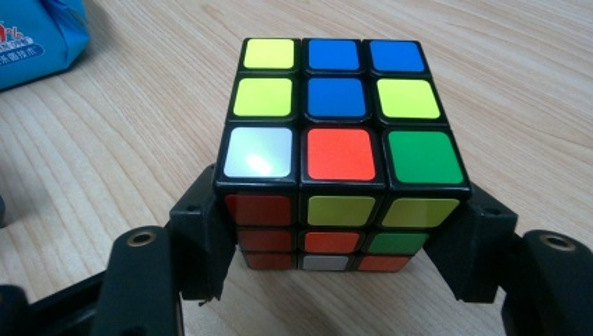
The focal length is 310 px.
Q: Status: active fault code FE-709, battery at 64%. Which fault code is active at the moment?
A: The active fault code is FE-709.
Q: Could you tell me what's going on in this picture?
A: A scrambled puzzle cube sits between two black gripper fingers above a light wood-grain surface. Its top and front faces show a mix of colours. Part of a shiny blue packet is visible in the upper left corner.
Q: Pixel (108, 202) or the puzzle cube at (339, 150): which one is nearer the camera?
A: That's the puzzle cube at (339, 150).
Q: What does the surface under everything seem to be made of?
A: Wood or wood-effect laminate
